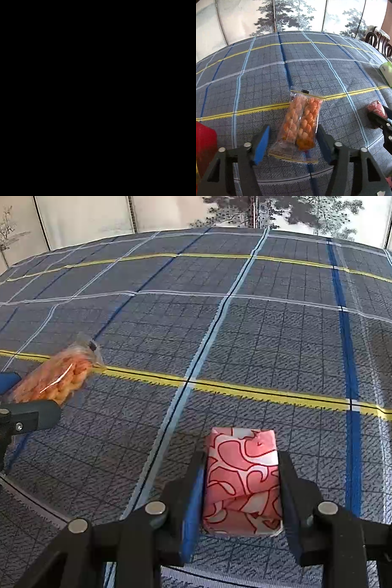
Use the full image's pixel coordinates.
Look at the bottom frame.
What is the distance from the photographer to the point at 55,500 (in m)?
0.127

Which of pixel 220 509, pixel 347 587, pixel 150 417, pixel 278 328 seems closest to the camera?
pixel 347 587

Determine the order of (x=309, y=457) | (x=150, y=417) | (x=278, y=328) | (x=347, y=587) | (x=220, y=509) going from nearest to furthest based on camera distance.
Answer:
(x=347, y=587) → (x=220, y=509) → (x=309, y=457) → (x=150, y=417) → (x=278, y=328)

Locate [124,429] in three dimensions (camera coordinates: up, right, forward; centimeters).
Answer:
(-2.2, -4.4, 15.3)

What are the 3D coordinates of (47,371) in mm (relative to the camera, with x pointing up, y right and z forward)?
(15, -112, 171)

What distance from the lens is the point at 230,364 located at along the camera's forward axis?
6.82 inches

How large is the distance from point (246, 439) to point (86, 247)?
21.61 inches

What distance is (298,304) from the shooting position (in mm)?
212

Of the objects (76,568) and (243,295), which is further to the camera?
(243,295)

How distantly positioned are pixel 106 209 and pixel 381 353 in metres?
1.127

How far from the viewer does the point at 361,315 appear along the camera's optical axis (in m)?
0.193

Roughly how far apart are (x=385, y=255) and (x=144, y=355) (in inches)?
15.85

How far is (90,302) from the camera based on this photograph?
272 mm

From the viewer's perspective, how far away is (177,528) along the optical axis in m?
0.073

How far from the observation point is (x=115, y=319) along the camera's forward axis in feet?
0.768

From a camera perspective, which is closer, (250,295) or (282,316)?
(282,316)

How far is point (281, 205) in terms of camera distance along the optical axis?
65.5 cm

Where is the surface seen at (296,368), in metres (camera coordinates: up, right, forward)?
(0.015, 0.066, 0.163)

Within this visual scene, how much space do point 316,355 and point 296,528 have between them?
132mm

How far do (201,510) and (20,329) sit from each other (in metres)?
0.315

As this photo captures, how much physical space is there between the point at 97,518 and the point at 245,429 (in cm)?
9.0

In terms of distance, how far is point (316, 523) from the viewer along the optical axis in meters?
0.068
